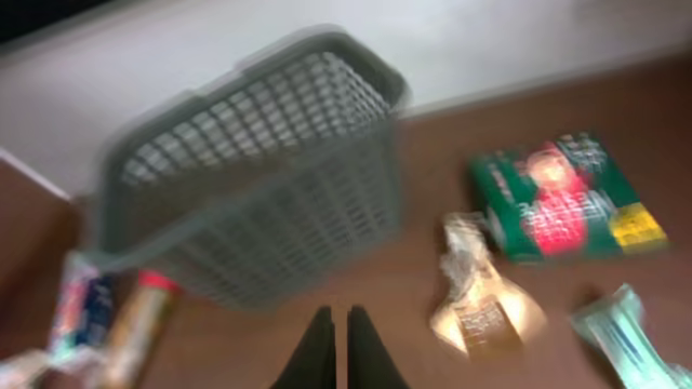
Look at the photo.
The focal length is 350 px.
Tell me how far into the scene the spot at pixel (68, 210) sits, measured from the camera.
a: 994 mm b: 605 mm c: 2683 mm d: 1633 mm
a
Tell me how far into the scene the spot at pixel (34, 255) sits, measured from the camera.
a: 490 mm b: 902 mm
b
Tell me how far into the scene the spot at pixel (37, 245) sits, measured from the camera.
a: 925 mm b: 482 mm
a
Tell me how far into the scene the spot at pixel (340, 175) sits, measured from the camera.
a: 3587 mm b: 450 mm c: 899 mm d: 1796 mm
b
Tell me how far into the scene the spot at pixel (374, 148) sits, measured from the camera.
a: 223 mm b: 449 mm c: 111 mm
b
Tell me how far into the scene the spot at pixel (545, 139) sits, measured from the camera.
a: 652 mm b: 1391 mm
a
camera to the spot at pixel (440, 122) distance pls
a: 1430 mm b: 412 mm c: 221 mm d: 767 mm
d
need distance the spot at pixel (374, 148) to the spot at pixel (37, 245)
a: 1756 mm b: 998 mm c: 5434 mm d: 3089 mm
b
